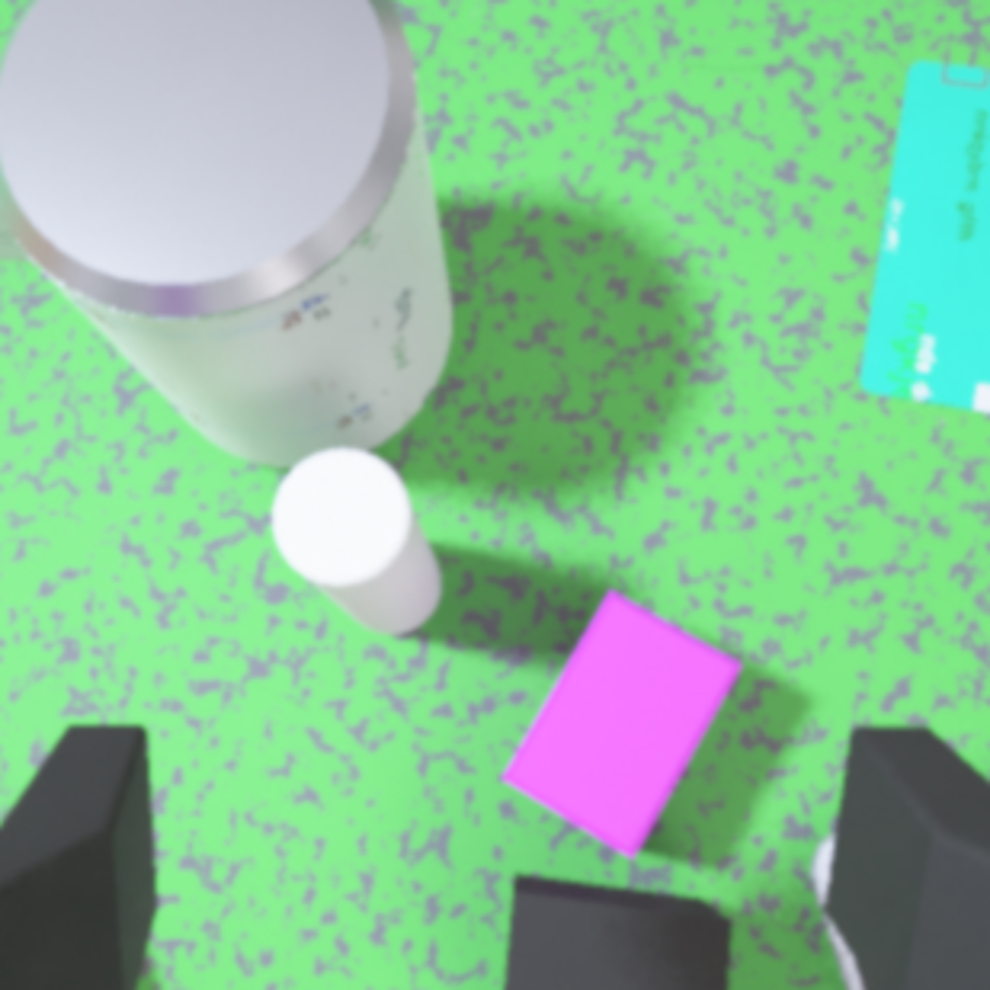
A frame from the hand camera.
To aim the arm at the cylinder seen at (357, 539), jog it 0.014 meters to the left and 0.000 meters up.
To aim the arm at the can seen at (232, 177), jog it 0.034 meters to the left and 0.059 meters up.
The distance between the lens and the spot at (427, 414) is 0.295 meters.
Centering the tool tip on the block seen at (623, 722) calls for a sideways translation of 0.037 meters to the right.
Counting only the direction the gripper points, the can seen at (232, 177) is ahead of the jaw tips by 0.093 meters.
In the left-right direction, the spot at (370, 751) is displaced from the claw by 0.012 meters to the left.
Along where the gripper points, the separation between its tips and the block seen at (623, 722) is 0.103 meters.
